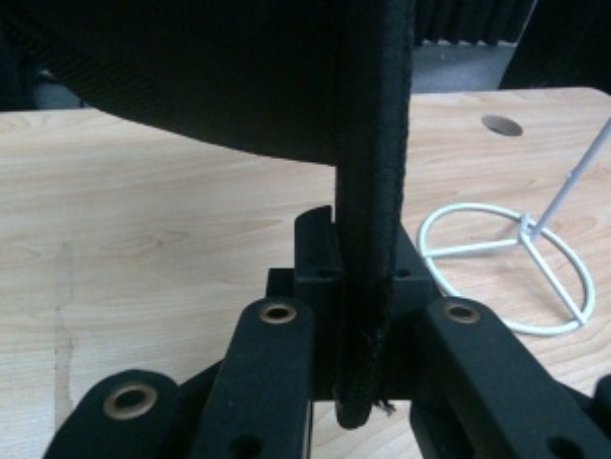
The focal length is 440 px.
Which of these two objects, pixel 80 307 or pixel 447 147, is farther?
pixel 447 147

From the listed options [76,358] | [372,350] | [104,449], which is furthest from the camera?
[76,358]

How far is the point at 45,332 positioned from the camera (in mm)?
252

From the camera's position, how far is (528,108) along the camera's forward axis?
574mm

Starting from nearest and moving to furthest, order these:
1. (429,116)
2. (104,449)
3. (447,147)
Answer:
(104,449), (447,147), (429,116)

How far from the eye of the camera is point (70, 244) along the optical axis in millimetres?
301

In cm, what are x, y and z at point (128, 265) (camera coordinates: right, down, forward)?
(-11.9, 2.4, 29.6)

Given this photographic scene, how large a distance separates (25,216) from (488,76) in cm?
236.2

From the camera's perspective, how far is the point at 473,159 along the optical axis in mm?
461

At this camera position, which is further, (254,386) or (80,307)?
(80,307)

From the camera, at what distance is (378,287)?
0.077 metres

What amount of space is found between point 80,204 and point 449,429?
327mm

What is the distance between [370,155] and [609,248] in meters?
0.405

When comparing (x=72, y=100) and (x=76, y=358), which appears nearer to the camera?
(x=76, y=358)

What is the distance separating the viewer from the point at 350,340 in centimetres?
8.3

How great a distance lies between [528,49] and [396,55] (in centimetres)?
174.6

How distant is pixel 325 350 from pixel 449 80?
7.508 ft

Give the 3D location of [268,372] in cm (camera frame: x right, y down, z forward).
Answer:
(-0.5, 2.0, 6.1)

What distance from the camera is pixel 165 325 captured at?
0.872 feet

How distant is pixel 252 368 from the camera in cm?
6.2

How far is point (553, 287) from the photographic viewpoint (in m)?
0.316

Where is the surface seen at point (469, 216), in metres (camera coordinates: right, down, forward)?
(0.145, -0.012, 0.389)

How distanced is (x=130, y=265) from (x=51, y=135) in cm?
18.0
